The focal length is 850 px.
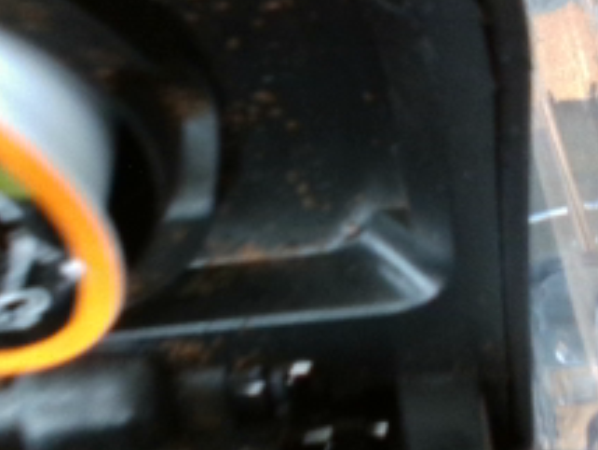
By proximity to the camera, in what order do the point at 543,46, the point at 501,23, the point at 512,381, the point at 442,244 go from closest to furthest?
the point at 501,23
the point at 442,244
the point at 512,381
the point at 543,46

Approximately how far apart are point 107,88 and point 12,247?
0.02 metres

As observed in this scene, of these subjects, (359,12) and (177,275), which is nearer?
(359,12)

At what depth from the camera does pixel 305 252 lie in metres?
0.11

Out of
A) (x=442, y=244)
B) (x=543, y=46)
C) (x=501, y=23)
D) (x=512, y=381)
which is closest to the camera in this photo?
(x=501, y=23)

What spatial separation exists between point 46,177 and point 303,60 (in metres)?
0.03

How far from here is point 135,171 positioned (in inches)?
3.37

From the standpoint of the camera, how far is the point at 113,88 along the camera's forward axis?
7.6 centimetres

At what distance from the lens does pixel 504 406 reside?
0.410ft

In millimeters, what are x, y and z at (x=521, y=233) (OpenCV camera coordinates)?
(24, 1, 92)

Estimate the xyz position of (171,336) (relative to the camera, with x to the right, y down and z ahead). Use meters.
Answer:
(-0.017, 0.015, 0.111)

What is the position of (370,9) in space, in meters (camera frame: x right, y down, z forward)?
(0.006, -0.018, 0.073)

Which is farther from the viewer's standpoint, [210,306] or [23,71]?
[210,306]

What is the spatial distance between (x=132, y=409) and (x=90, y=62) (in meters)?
0.06

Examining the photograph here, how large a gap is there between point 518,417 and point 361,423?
2.3 cm

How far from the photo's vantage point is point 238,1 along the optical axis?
0.08 m

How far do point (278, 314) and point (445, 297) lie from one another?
0.02 metres

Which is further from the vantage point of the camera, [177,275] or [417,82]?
[177,275]

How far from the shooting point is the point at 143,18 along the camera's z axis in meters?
0.07

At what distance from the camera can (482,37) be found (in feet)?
0.23

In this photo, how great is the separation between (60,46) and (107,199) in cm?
1.9

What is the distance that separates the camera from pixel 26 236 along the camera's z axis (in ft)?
0.26

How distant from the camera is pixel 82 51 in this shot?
0.07 m
